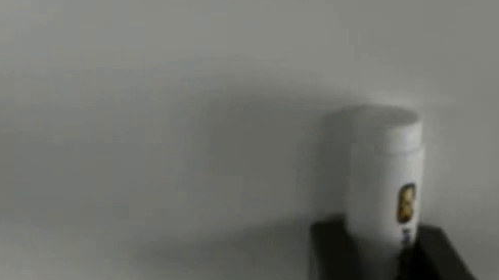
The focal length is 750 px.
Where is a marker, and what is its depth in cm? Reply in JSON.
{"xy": [387, 161], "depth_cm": 15.5}
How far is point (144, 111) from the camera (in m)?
0.167
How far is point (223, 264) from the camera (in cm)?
18.4
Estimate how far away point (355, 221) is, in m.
0.163
